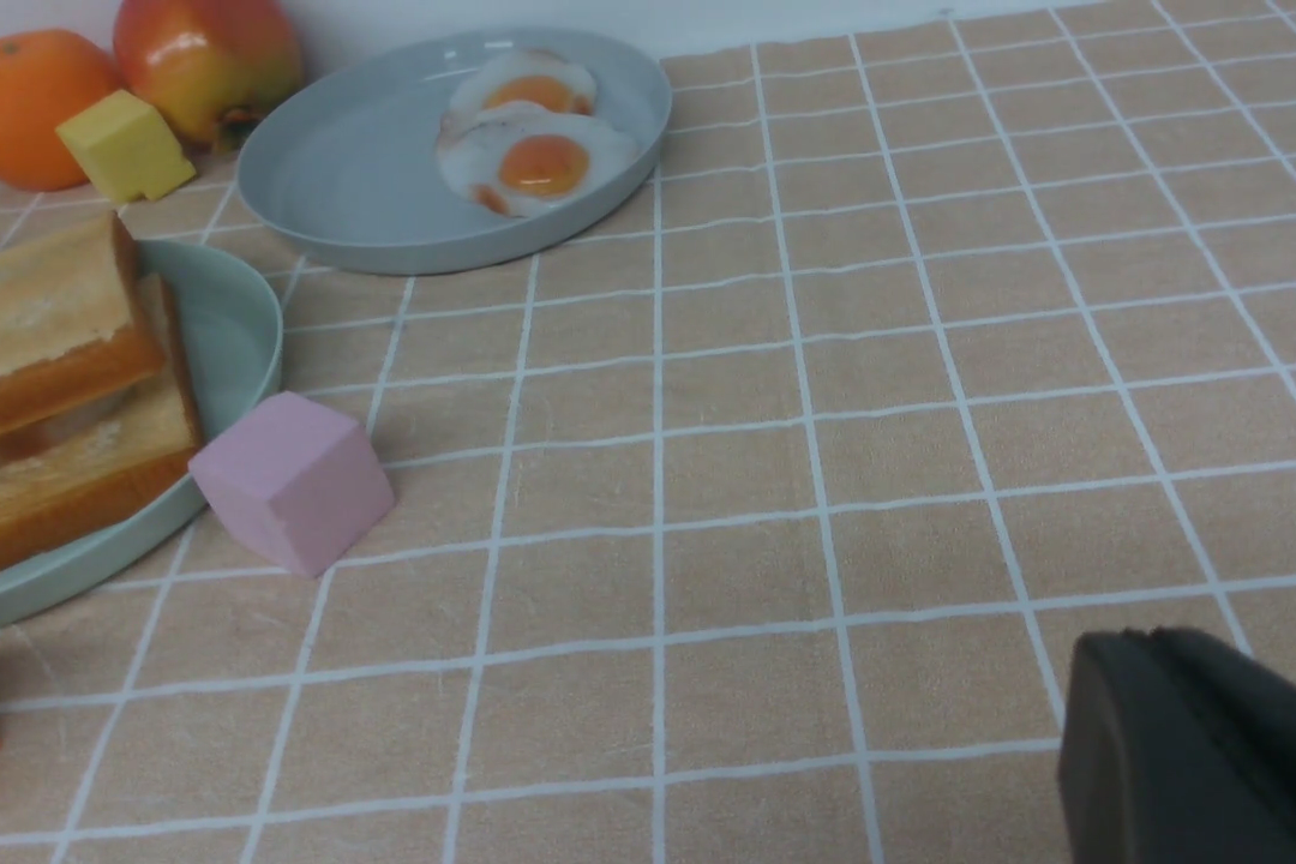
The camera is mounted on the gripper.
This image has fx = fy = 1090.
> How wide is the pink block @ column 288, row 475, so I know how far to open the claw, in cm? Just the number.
5.1
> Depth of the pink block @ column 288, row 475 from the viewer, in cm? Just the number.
29.6
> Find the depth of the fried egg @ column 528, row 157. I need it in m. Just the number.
0.453
